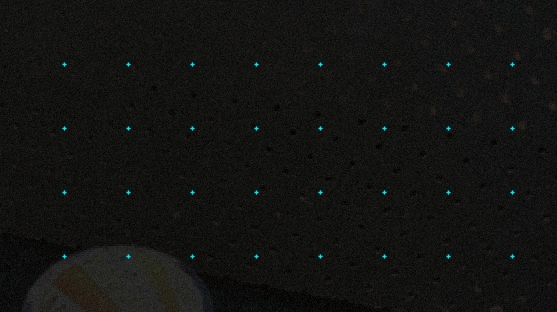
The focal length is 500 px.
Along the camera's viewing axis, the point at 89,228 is 330 mm out.
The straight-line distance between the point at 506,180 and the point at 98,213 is 262 mm.
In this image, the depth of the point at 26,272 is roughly 299 mm.
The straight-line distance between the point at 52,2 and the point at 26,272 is 177 mm.
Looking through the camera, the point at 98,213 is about 328 mm away.
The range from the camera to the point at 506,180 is 326 mm.
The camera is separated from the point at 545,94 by 317 mm.
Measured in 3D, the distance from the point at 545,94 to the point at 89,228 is 298 mm.
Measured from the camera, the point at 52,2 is 301 mm away.
